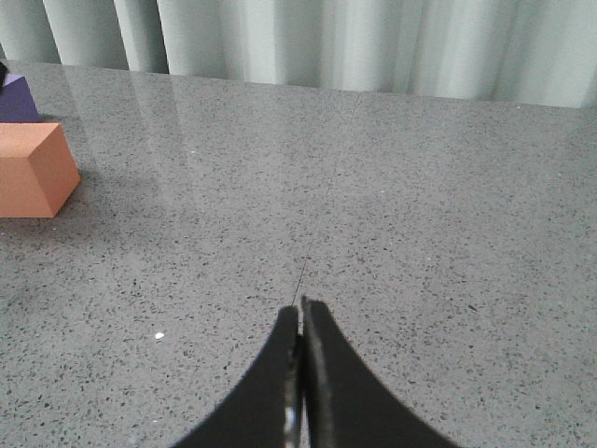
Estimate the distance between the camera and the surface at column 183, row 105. 58.6 cm.
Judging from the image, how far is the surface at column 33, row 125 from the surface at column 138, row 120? 15.3 cm.
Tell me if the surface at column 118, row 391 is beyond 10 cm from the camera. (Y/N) Y.
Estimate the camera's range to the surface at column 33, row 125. 41.0 cm.
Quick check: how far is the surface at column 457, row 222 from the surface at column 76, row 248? 31.7 cm.
